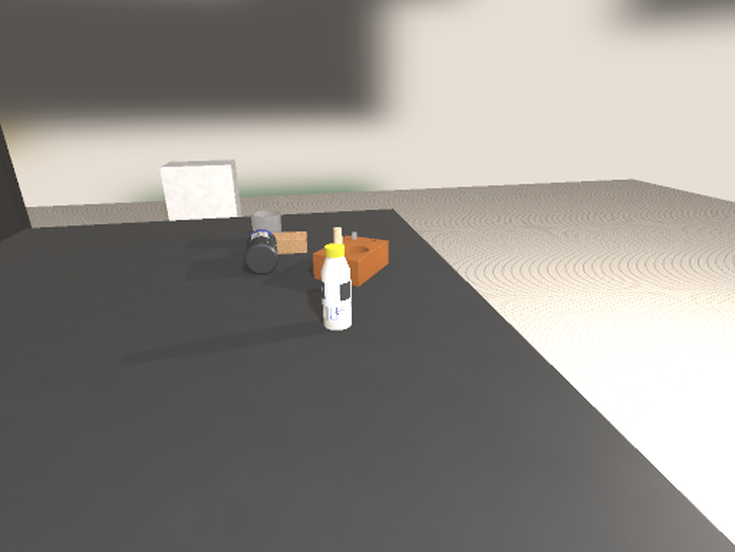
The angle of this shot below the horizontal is 22°.
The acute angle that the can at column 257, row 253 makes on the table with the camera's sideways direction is 78°.
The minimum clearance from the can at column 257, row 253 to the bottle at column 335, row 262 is 23.7 cm.
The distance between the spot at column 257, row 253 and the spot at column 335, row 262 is 29.3 cm.
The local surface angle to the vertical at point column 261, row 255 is 1°.
